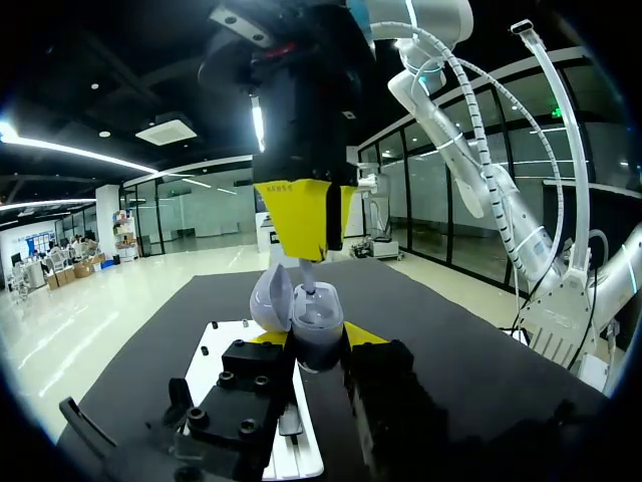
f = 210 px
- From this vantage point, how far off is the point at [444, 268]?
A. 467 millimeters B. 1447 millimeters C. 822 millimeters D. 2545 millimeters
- D.
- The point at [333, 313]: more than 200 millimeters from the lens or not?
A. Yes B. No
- B.
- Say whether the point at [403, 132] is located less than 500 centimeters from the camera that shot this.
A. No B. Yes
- B.
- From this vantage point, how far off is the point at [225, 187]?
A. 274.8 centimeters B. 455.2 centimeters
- B.
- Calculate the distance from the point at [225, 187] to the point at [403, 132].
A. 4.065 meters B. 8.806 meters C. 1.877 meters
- A.
